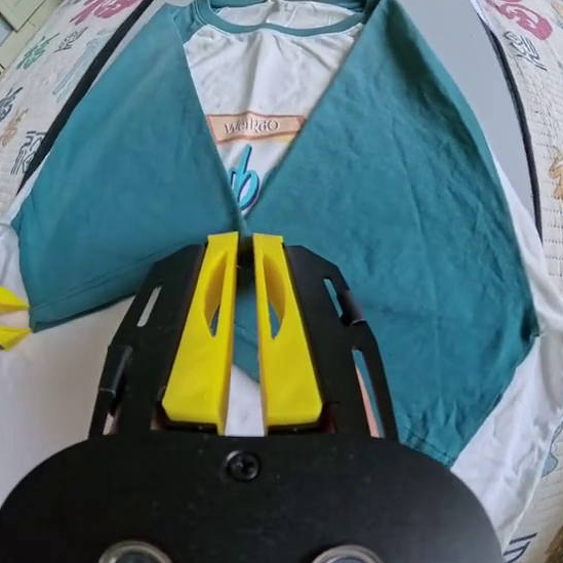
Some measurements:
> Is the spot at (200, 184) nearer the camera than the spot at (246, 405), or is it the reverse?
The spot at (246, 405).
> The spot at (395, 368) closer than 6 in to the lens? True or false?
False.
> What's the z-distance of the spot at (469, 105) from the camera? Report lengths in inches.
Approximately 9.1 in.
> What is the distance between the spot at (487, 343) and the spot at (246, 405), measured point to point? Report lengths in inches.
Approximately 8.1 in.
> camera to the spot at (487, 343) distance pls
Report lengths in inches.
Approximately 8.3 in.
> What's the range from the camera to the spot at (239, 387)? Report lengths in inches.
Approximately 9.0 in.
